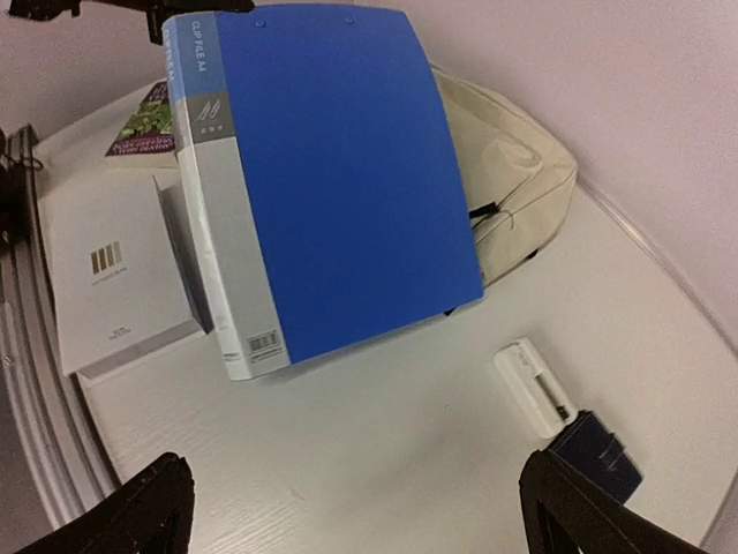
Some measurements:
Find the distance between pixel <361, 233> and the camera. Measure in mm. Its depth is about 328 millimeters.
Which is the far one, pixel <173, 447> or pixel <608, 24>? Pixel <608, 24> is the farther one.
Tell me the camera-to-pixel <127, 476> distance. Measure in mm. 307 millimeters, roughly.
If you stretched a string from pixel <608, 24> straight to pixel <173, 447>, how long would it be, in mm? Roughly 727 millimeters.
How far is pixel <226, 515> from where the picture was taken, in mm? 301 millimeters or so.
